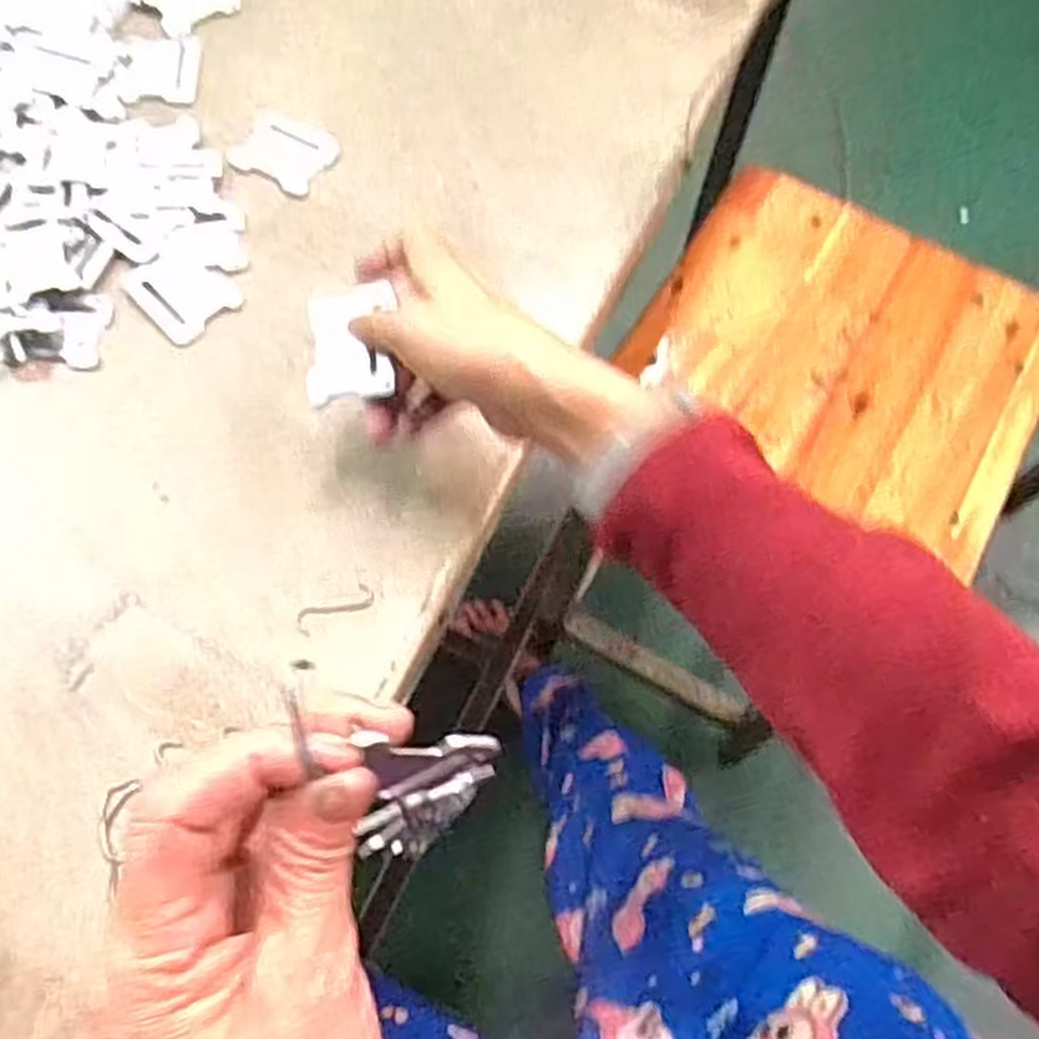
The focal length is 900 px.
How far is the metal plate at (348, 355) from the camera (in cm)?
40.9
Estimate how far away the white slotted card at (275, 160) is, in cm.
52.8
